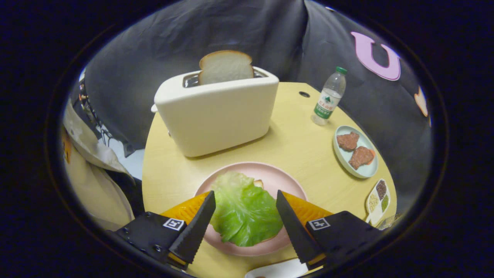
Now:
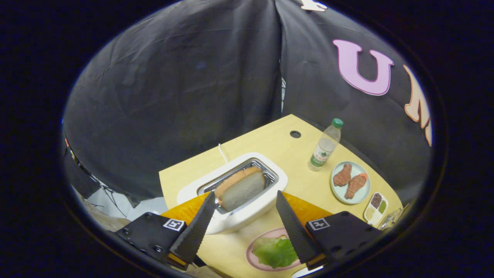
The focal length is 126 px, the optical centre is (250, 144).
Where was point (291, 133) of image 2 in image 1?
[301, 93]
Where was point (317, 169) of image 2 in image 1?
[321, 123]
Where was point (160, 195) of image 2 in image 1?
hidden
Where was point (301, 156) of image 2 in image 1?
[306, 110]
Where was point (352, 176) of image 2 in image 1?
[358, 145]
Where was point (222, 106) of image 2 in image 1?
hidden
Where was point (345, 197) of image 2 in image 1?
[350, 163]
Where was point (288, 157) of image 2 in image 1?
[291, 108]
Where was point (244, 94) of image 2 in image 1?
[264, 57]
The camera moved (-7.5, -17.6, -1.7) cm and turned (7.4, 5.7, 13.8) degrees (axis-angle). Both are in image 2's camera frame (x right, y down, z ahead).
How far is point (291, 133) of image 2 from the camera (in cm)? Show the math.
In image 1: (301, 93)
Lens distortion: too large to triangulate
Depth by eye ≈ 58.2 cm
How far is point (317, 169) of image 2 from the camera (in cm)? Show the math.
In image 1: (321, 123)
Lens distortion: too large to triangulate
Depth by eye ≈ 39.8 cm
